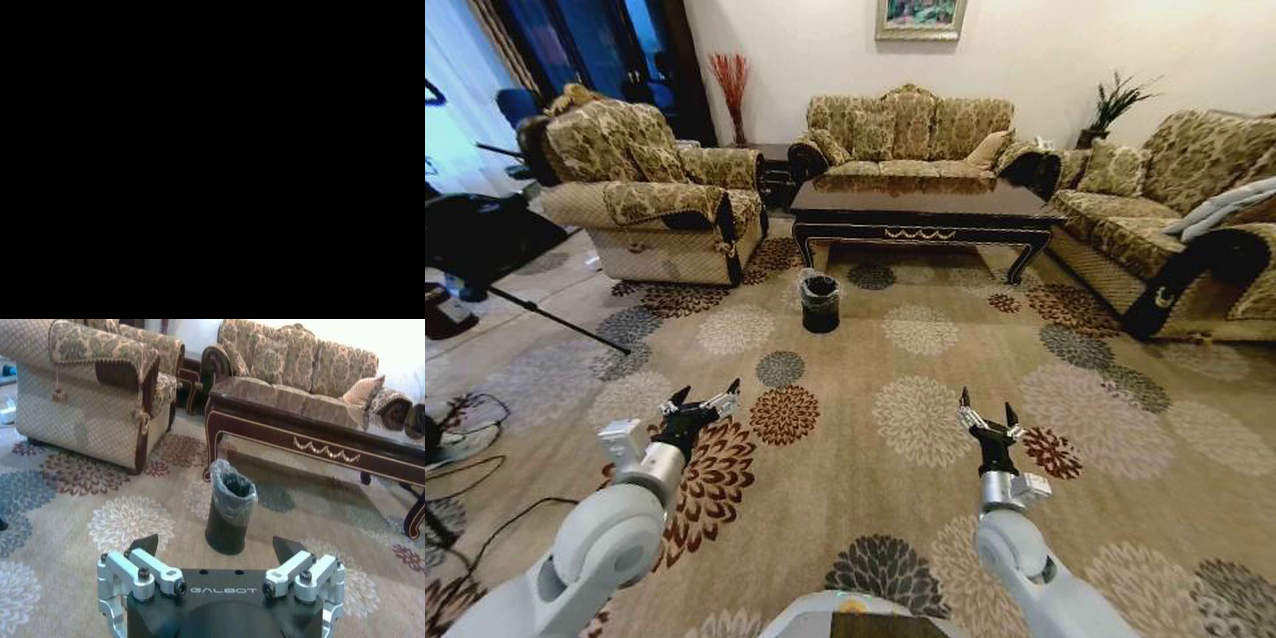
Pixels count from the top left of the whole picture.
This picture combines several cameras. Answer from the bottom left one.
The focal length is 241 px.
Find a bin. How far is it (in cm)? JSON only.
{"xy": [230, 513], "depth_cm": 122.9}
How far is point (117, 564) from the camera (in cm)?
15.7
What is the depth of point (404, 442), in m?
1.615
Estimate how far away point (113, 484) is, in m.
1.581
